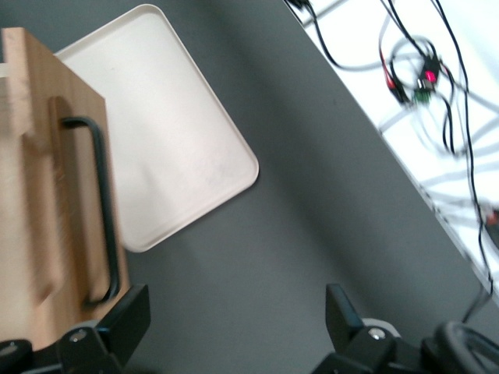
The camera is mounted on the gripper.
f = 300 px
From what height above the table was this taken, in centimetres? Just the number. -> 52.5
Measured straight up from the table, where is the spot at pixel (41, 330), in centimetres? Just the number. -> 28.5
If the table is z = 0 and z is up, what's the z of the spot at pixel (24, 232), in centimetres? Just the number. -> 27.5
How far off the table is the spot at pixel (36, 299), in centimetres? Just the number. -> 28.1
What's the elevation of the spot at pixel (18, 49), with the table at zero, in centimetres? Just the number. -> 26.7
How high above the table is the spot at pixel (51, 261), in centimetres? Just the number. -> 26.5
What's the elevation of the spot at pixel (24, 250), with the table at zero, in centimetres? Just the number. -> 27.6
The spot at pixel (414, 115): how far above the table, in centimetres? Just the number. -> 0.0
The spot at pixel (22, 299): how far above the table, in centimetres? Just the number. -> 27.6
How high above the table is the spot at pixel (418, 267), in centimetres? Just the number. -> 0.0
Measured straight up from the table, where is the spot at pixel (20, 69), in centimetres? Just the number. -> 26.8
